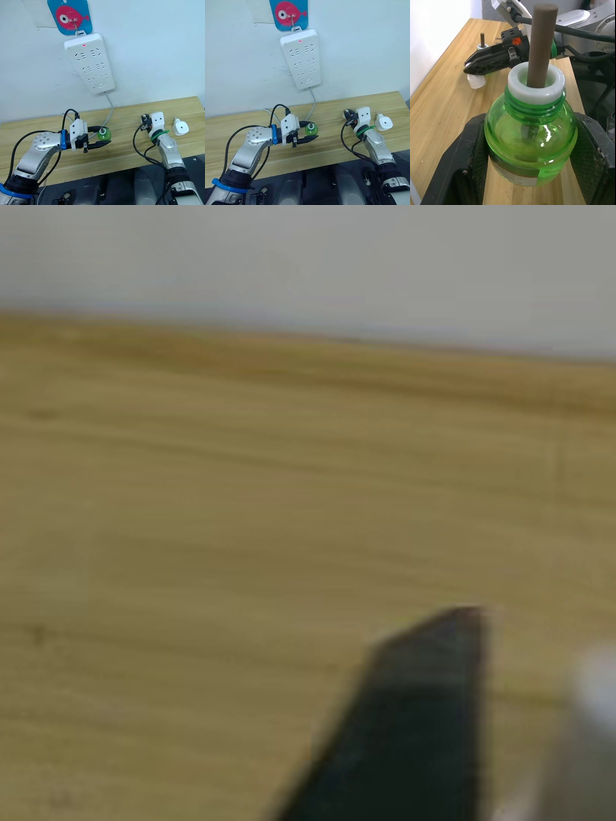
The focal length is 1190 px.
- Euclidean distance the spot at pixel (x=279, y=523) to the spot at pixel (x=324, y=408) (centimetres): 2.6
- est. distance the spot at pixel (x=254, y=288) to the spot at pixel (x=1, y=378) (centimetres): 4.8
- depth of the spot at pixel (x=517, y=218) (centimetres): 17.7
